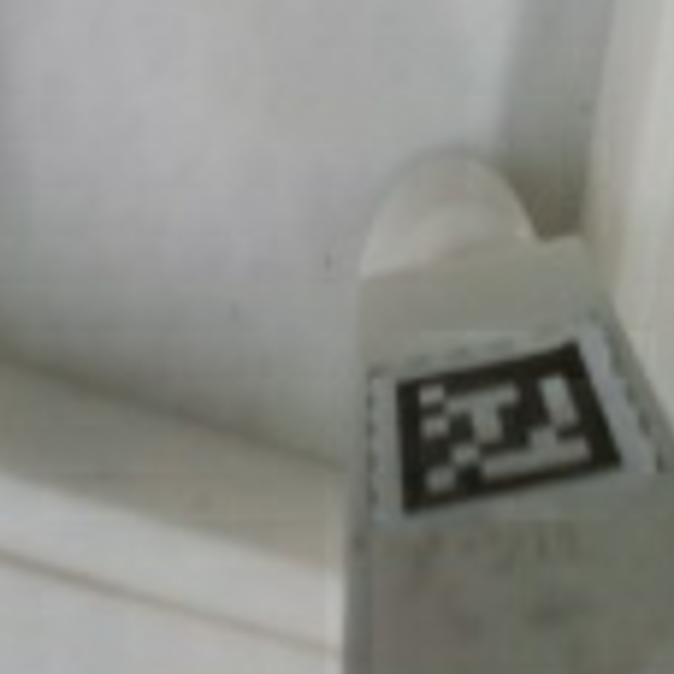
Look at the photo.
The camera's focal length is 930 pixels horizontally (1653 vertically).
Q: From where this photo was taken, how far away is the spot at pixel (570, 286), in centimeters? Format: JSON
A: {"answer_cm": 11.2}
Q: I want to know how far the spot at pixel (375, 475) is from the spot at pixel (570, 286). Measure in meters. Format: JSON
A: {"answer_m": 0.035}
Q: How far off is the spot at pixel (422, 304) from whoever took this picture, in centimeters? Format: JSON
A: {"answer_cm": 11.7}
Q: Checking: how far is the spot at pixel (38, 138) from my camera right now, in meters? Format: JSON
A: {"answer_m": 0.153}
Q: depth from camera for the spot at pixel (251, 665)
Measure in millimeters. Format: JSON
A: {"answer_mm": 141}
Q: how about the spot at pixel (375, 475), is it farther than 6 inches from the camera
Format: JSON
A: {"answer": false}
